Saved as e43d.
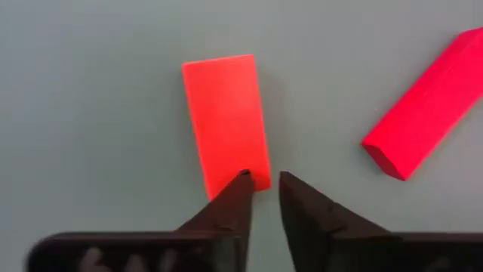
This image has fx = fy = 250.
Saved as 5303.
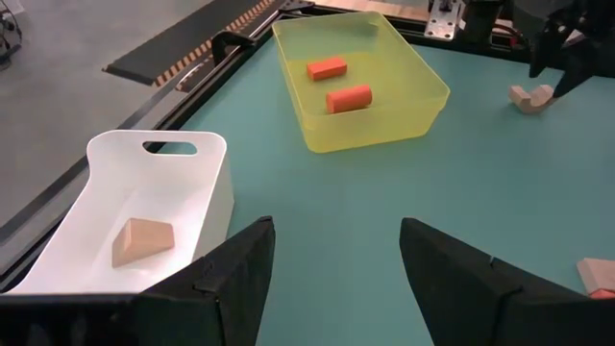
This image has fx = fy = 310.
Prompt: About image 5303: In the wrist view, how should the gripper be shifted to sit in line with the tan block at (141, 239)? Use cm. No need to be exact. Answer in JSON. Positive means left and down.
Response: {"left_cm": 18, "down_cm": 11}

